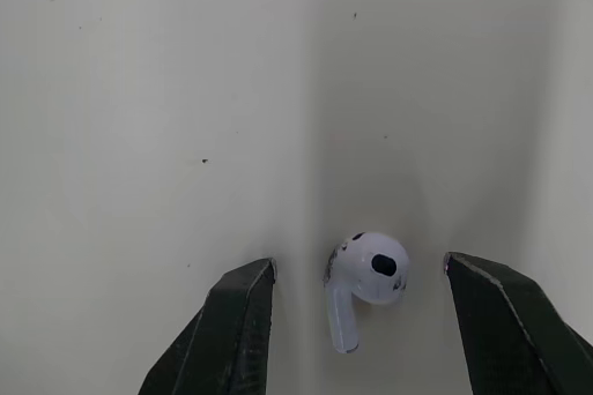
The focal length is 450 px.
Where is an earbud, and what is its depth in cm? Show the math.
Pixel: (368, 267)
Edge pixels: (328, 319), (394, 240)
Size in the image = √((394 - 328)² + (319 - 240)²) = 103 px
Real size ≈ 2.3 cm
Depth = focal length × real size / size in the image = 450 × 2.3 / 103 = 10.0 cm
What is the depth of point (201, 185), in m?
0.099
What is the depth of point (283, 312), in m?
0.106
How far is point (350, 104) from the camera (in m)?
0.095
